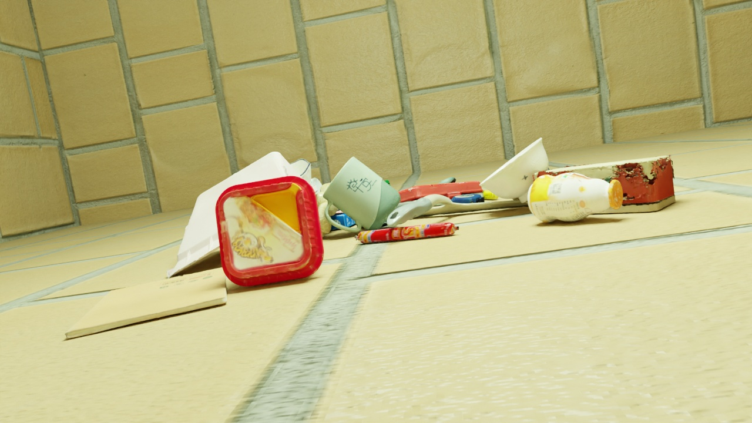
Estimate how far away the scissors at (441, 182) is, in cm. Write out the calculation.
Opposite edges: (400, 196), (455, 182)
Actual span parallel to the image plane: about 12.3 cm
Span in the image = sqrt((455 - 400)^2 + (196 - 182)^2) = 57 px
Focal length: about 540 px
Depth = focal length * actual span / span in the image = 540 * 12.3 / 57 = 116.5 cm
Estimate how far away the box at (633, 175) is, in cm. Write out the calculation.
Opposite edges: (534, 176), (672, 161)
Actual span parallel to the image plane: about 18.9 cm
Span in the image = sqrt((672 - 534)^2 + (176 - 161)^2) = 139 px
Depth = focal length * actual span / span in the image = 540 * 18.9 / 139 = 73.4 cm
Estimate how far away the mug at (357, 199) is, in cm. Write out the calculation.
Opposite edges: (330, 182), (385, 223)
Actual span parallel to the image plane: about 11.2 cm
Span in the image = sqrt((385 - 330)^2 + (223 - 182)^2) = 69 px
Depth = focal length * actual span / span in the image = 540 * 11.2 / 69 = 87.7 cm
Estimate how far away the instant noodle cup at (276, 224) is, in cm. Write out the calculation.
Opposite edges: (269, 178), (269, 283)
Actual span parallel to the image plane: about 12.6 cm
Span in the image = 283 - 178 = 105 px
Depth = focal length * actual span / span in the image = 540 * 12.6 / 105 = 64.8 cm
